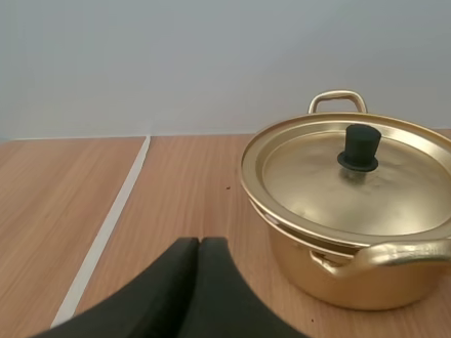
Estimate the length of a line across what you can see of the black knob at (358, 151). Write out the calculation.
Physical size ≈ 3.2 cm
Endpoints: (356, 170), (363, 125)
Size in pixels = √((363 - 356)² + (170 - 125)²) = 46 px
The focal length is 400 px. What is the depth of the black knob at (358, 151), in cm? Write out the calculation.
Depth = focal length · physical size / size in pixels = 400 · 3.2 / 46 = 27.8 cm
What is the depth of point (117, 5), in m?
0.423
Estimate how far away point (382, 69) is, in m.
0.452
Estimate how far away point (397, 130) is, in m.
0.330
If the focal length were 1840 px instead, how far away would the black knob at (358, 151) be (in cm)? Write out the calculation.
Depth = focal length · physical size / size in pixels = 1840 · 3.2 / 46 = 128.0 cm
